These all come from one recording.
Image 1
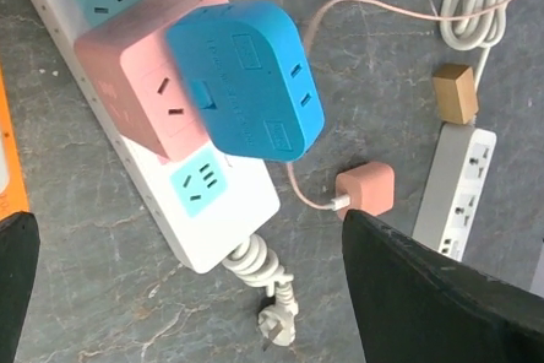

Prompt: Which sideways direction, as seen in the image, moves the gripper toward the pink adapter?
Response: Left.

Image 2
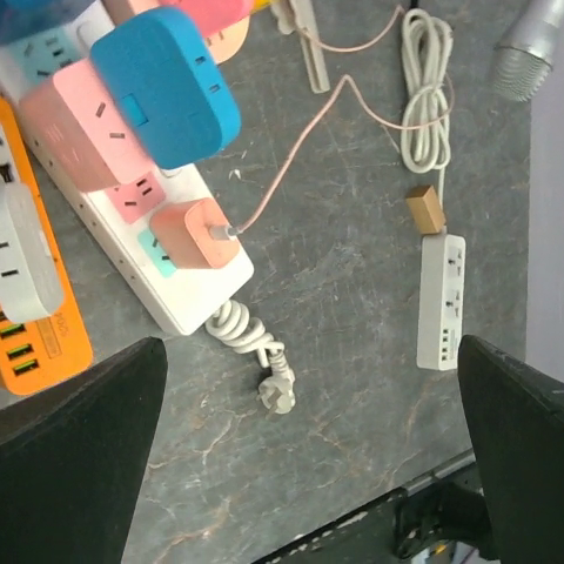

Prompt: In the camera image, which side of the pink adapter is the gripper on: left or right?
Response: Right.

